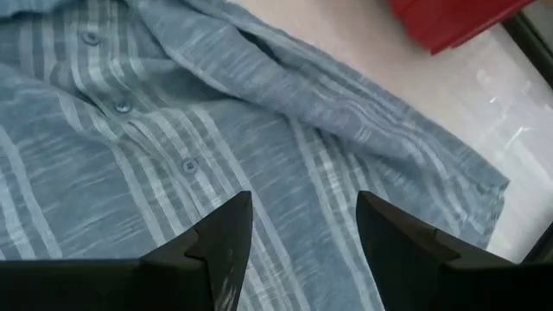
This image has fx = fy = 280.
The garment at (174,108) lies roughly 0.191 metres from the fingertips.
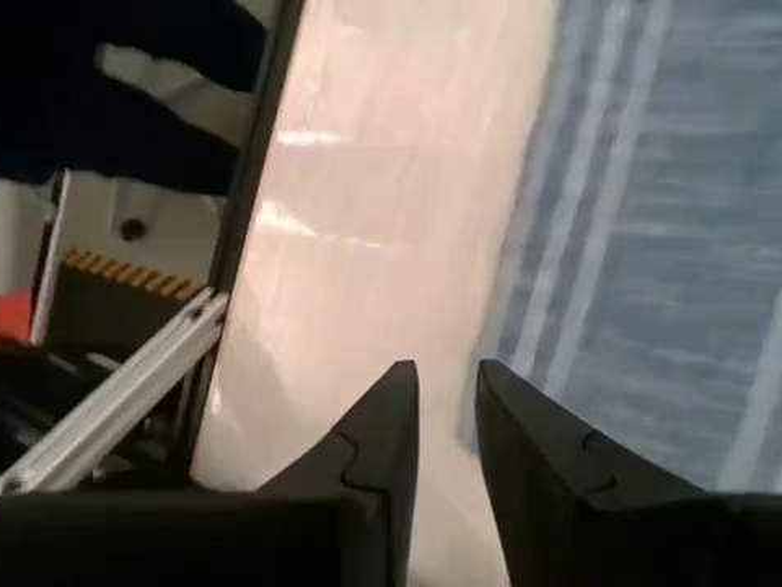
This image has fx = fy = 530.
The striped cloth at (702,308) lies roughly 0.147 metres from the fingertips.
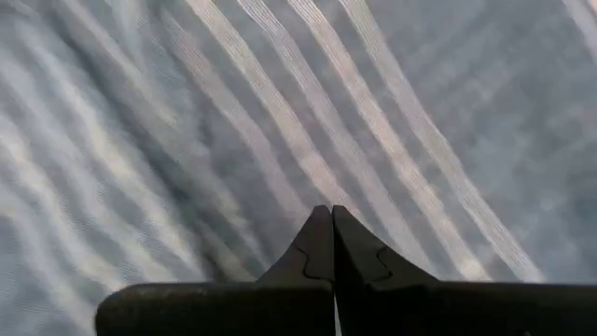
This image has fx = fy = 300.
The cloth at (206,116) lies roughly 0.064 metres from the fingertips.
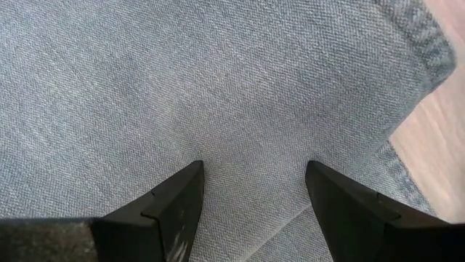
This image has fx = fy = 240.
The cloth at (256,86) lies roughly 0.039 metres from the fingertips.
